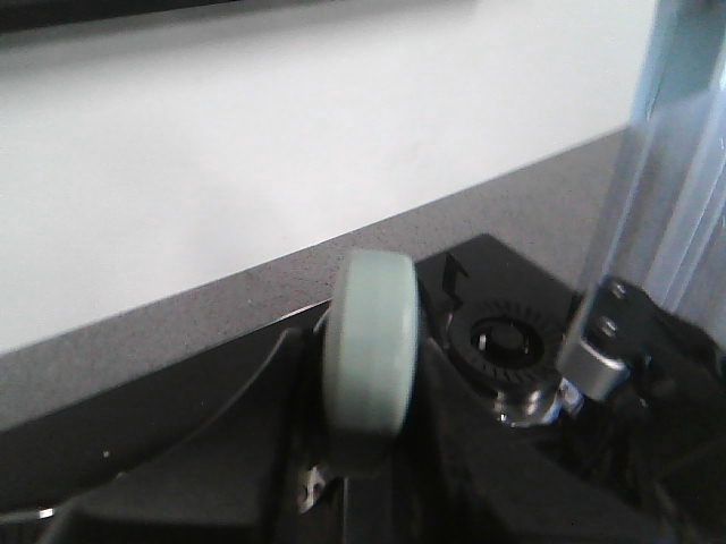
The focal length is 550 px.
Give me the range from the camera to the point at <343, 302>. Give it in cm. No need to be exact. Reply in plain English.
10 centimeters from the camera.

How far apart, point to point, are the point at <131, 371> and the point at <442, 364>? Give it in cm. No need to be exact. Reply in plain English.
Somewhere around 51 centimeters.

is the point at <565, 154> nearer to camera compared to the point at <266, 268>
no

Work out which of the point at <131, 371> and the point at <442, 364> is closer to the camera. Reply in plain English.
The point at <442, 364>, by the look of it.

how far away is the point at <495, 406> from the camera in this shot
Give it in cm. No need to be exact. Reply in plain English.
It's 49 centimeters away.

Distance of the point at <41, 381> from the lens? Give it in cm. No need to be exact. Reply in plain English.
About 53 centimeters from the camera.

